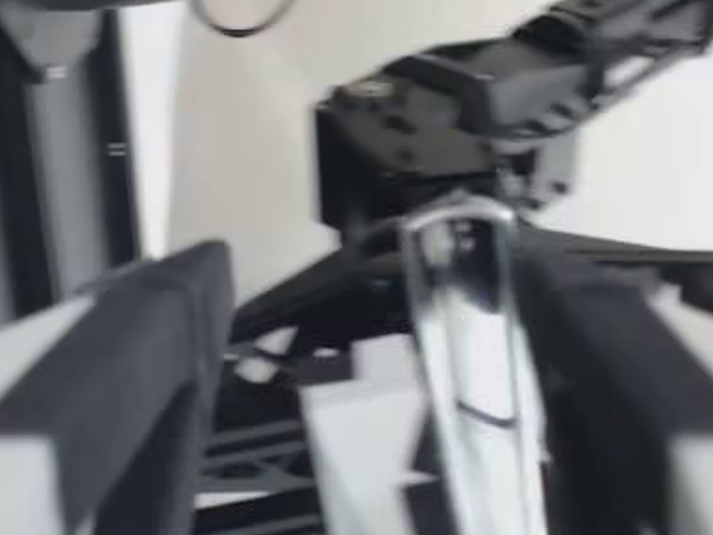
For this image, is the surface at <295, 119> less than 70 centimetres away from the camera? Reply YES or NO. NO
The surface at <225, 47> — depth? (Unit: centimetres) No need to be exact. 110 centimetres
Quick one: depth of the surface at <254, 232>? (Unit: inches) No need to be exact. 44 inches
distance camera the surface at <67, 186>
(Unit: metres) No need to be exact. 0.82 metres
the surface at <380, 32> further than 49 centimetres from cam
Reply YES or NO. YES
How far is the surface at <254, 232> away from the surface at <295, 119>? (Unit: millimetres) 112 millimetres
